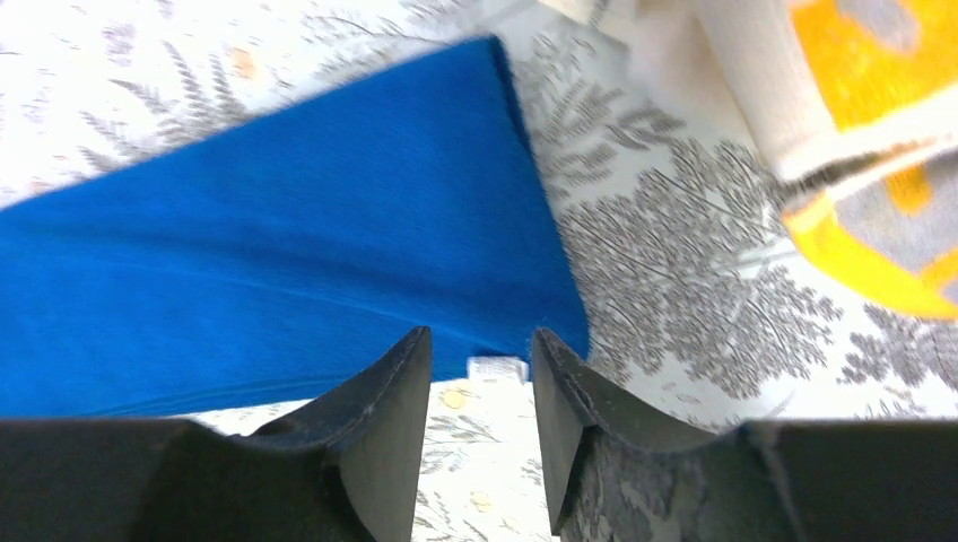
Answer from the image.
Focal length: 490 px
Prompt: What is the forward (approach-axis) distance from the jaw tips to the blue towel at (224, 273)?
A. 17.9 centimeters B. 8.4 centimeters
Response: B. 8.4 centimeters

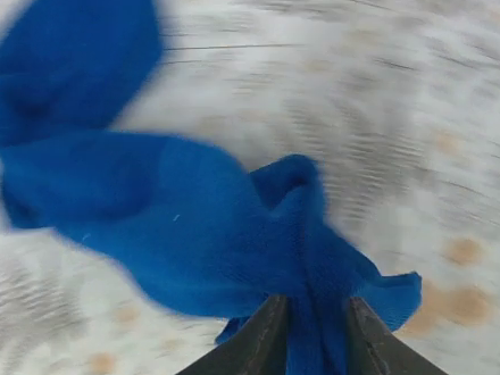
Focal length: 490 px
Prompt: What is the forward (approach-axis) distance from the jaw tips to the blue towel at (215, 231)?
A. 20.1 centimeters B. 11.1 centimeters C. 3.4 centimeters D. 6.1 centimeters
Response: B. 11.1 centimeters

